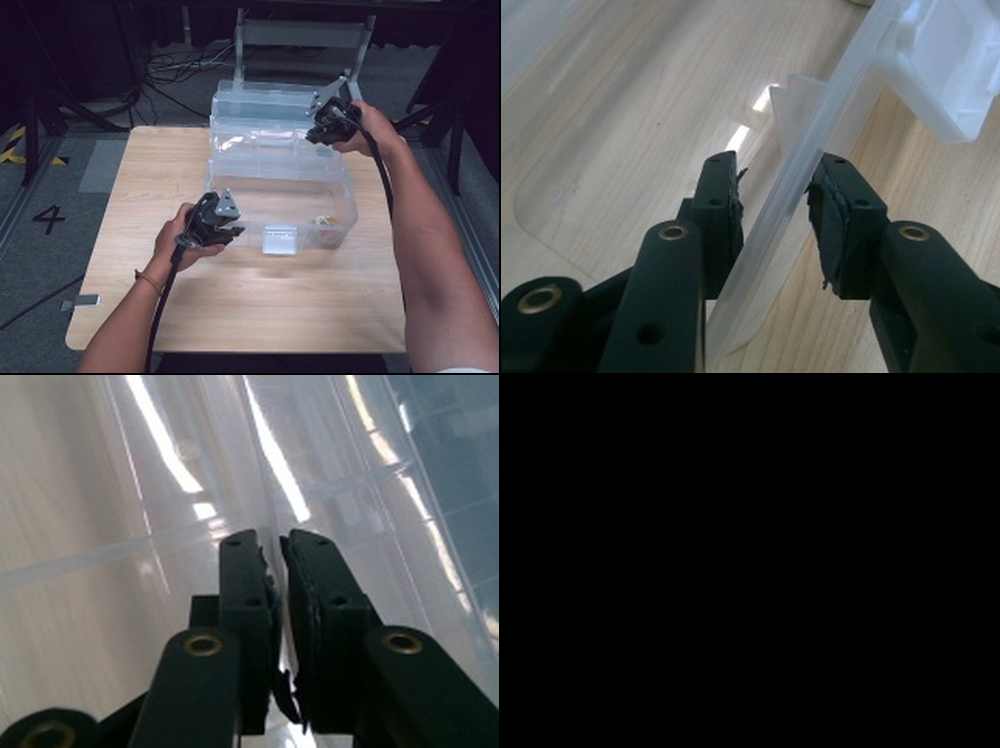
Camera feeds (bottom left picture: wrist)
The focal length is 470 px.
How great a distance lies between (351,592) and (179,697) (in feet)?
0.120

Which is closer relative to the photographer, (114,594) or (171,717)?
(171,717)

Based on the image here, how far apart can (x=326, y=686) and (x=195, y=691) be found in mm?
28

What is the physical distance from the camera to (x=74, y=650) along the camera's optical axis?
249 millimetres

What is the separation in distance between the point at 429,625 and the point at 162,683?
0.879ft

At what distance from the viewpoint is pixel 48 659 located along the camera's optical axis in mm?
244

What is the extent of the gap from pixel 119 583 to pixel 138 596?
0.043ft

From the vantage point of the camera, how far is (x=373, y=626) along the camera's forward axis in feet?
0.258

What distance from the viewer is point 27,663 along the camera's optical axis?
241 millimetres

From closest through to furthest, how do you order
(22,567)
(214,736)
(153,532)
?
(214,736)
(22,567)
(153,532)

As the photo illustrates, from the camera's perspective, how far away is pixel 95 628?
25.4cm

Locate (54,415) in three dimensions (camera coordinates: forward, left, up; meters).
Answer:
(0.274, 0.118, 0.089)

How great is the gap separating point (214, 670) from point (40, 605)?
212 mm

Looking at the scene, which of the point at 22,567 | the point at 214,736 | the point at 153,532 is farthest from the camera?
the point at 153,532

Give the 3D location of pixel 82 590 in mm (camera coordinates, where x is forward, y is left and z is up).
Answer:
(257, 93, -16)

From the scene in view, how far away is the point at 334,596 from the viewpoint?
82 millimetres

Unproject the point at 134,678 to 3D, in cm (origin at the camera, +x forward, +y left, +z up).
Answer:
(25.2, 6.2, -6.3)

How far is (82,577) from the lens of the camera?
0.258m

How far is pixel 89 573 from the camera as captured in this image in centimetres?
26.0

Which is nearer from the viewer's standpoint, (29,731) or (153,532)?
(29,731)

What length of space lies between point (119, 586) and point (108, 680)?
0.051 m

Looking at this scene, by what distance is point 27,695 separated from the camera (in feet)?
0.782

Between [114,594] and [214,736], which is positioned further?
[114,594]
